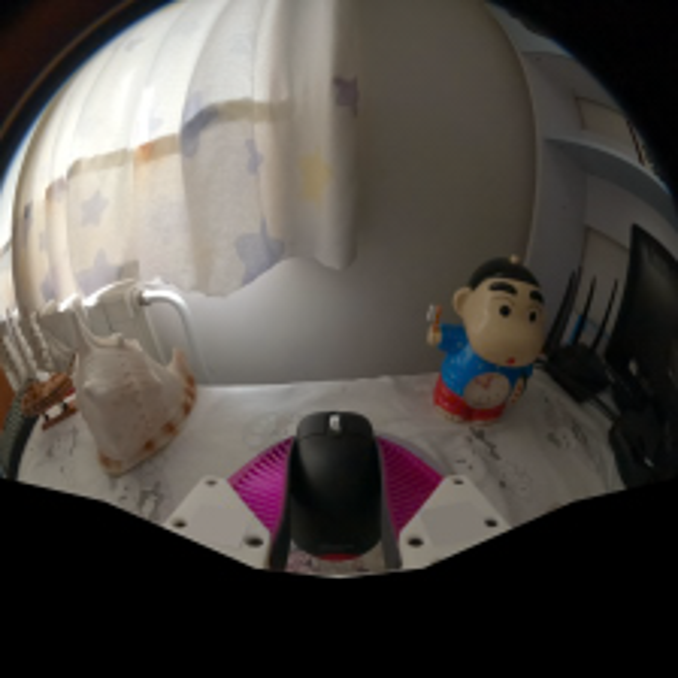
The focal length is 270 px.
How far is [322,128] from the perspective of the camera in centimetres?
32.0

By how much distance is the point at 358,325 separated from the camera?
2.111ft

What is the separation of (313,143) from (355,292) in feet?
1.105

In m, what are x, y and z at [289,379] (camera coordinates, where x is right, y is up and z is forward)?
(-0.139, -0.116, 0.720)

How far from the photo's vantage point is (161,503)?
0.663 feet

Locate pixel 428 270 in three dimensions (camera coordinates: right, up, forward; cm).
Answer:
(20.6, 15.5, 57.5)

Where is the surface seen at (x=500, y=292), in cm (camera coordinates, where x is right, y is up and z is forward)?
(17.0, 4.8, 23.9)

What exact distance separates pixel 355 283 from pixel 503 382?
0.389 m

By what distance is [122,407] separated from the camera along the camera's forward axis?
0.702 ft

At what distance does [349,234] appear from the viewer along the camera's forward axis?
0.425 m

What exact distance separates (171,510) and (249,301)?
0.478 metres

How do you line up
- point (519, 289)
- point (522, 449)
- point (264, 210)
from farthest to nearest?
point (264, 210) > point (522, 449) > point (519, 289)

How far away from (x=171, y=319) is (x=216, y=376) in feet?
0.730

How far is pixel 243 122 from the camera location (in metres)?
0.279

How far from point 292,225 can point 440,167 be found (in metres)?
0.337

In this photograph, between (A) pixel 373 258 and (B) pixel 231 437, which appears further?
(A) pixel 373 258

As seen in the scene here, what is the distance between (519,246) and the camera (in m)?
0.535

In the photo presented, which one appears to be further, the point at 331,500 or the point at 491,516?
the point at 331,500

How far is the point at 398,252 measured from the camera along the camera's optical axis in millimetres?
549

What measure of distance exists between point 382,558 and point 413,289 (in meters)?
0.545

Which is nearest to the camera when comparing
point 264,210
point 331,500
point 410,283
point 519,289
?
point 331,500

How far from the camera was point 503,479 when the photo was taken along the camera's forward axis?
0.818 ft
